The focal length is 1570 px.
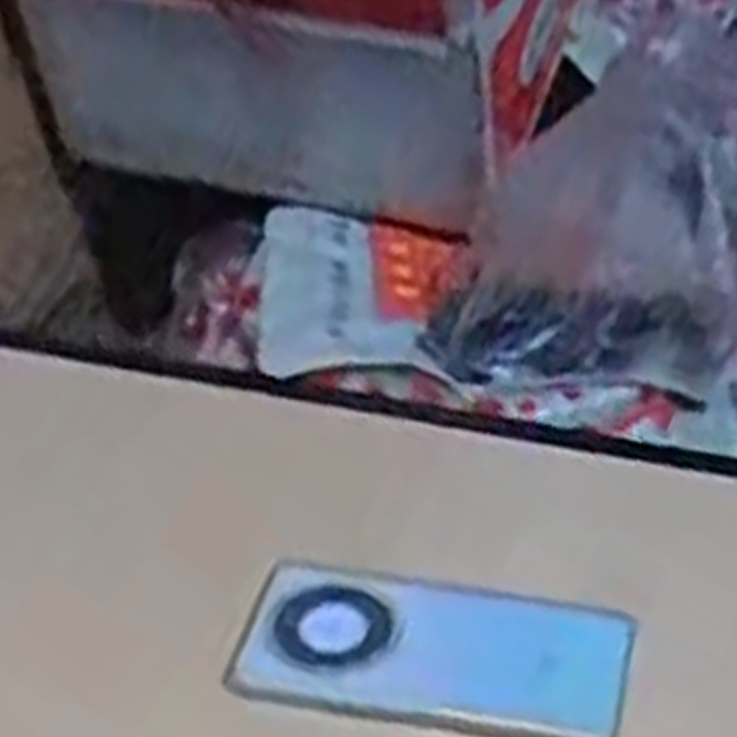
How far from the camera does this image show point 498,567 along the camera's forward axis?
84.9 centimetres

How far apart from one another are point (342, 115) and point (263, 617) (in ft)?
2.01

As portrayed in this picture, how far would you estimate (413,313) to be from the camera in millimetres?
1198

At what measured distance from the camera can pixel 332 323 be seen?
118.5 centimetres

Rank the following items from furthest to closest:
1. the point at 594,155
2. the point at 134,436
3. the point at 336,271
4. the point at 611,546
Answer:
the point at 336,271 > the point at 594,155 > the point at 134,436 > the point at 611,546

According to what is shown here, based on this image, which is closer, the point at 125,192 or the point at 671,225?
the point at 671,225

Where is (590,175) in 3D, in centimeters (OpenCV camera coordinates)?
(16.3, -14.2, 115.2)

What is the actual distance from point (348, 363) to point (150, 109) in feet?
0.93

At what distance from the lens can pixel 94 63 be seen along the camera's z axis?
49.65 inches

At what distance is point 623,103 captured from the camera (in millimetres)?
1075

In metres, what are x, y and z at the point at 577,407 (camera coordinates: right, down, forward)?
(0.151, 0.028, 1.125)

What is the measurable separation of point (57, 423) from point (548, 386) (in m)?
0.36

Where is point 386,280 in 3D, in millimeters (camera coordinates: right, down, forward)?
(15, -70, 1255)

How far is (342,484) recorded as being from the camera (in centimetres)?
85.8

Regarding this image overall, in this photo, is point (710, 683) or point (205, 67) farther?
point (205, 67)

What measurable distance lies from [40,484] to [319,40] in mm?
414

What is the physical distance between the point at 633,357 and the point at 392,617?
0.46 m

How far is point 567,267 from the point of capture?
122.7 cm

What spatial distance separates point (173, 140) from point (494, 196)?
0.27 metres

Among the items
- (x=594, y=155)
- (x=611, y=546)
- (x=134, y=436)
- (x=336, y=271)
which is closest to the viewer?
(x=611, y=546)

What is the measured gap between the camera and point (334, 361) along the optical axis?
1162 millimetres

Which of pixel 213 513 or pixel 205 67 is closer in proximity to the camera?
pixel 213 513

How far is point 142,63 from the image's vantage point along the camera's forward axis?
49.29 inches
